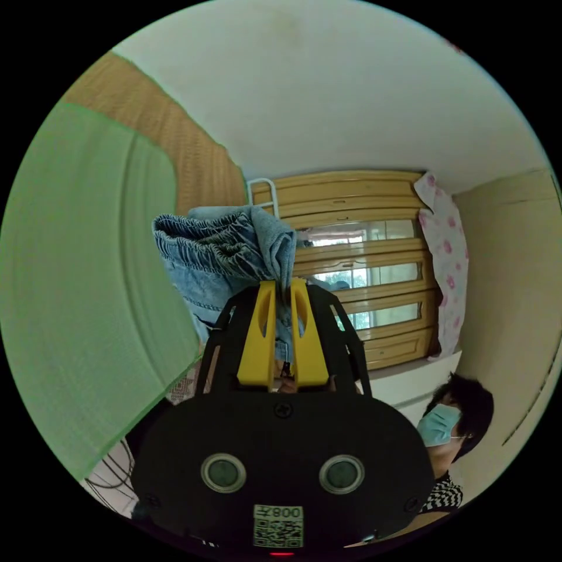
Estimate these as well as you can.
- Please report the distance between the lens and point 324,359. Report lengths in inches.
= 2.7
- Find the distance between point 275,409 and the camera. Report lengths in inches.
= 1.9
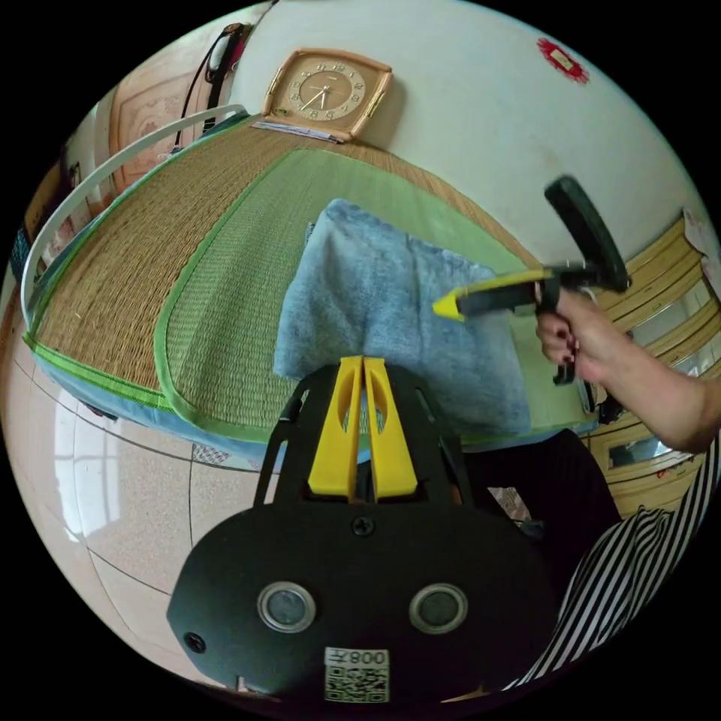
- Please report the distance between the lens and point 295,248. Report lengths in inches.
= 12.2
- Find the distance between point 240,531 and the camera. Report lengths in inches.
= 1.7
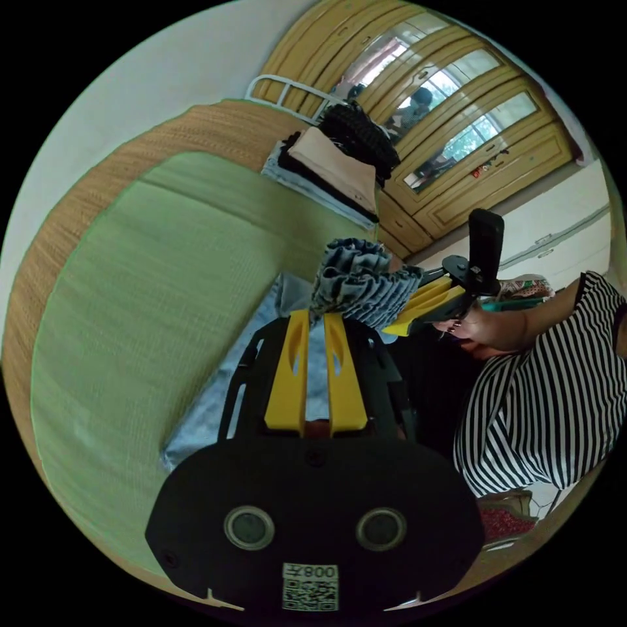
- Please report the distance between the lens and point 211,431. Report lengths in inches.
= 10.5
- Find the distance between point 287,270 and the camera. Report lengths in inches.
= 17.2
